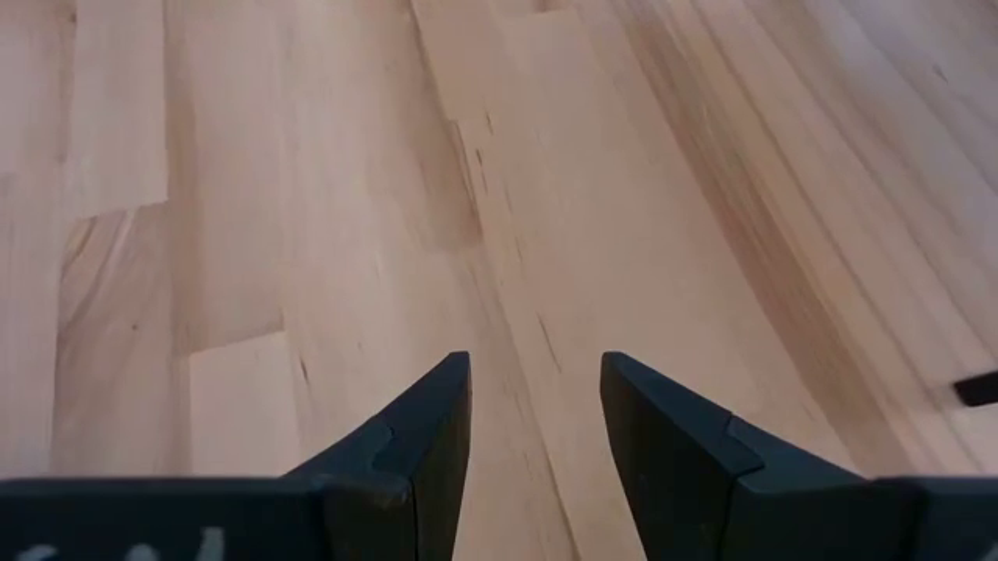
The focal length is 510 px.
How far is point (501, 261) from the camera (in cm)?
23.1
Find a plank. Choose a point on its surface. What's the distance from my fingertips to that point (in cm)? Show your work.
Where the fingertips would meet: pixel (546, 372), depth ≈ 10.9 cm
Plank: pixel (116, 178), depth ≈ 24.2 cm
Ahead = object depth - fingertip depth = 24.2 - 10.9 = 13.3 cm
Right of the fingertips ≈ -19.3 cm
Down from the fingertips ≈ -7.0 cm
Straight-line distance = sqrt(ahead^2 + right^2 + down^2) = sqrt(13.3^2 + (-19.3)^2 + (-7.0)^2) = 24.5 cm
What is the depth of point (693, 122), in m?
0.266
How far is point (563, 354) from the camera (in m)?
0.214
